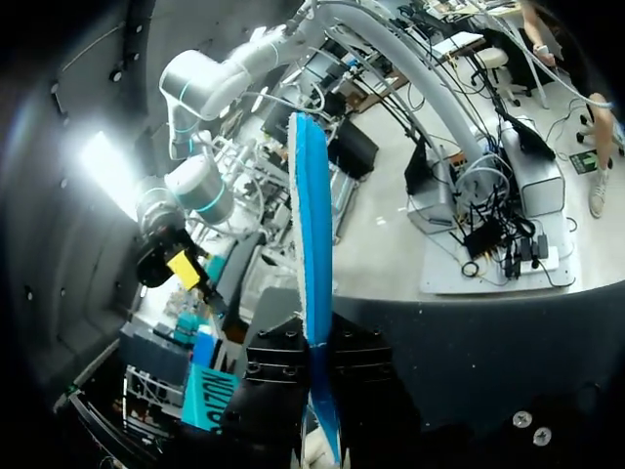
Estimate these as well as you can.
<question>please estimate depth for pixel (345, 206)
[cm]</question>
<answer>199.6 cm</answer>
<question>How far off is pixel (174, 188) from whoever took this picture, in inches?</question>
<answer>13.1 in</answer>
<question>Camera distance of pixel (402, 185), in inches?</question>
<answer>60.4 in</answer>
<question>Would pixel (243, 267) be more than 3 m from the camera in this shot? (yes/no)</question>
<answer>No</answer>
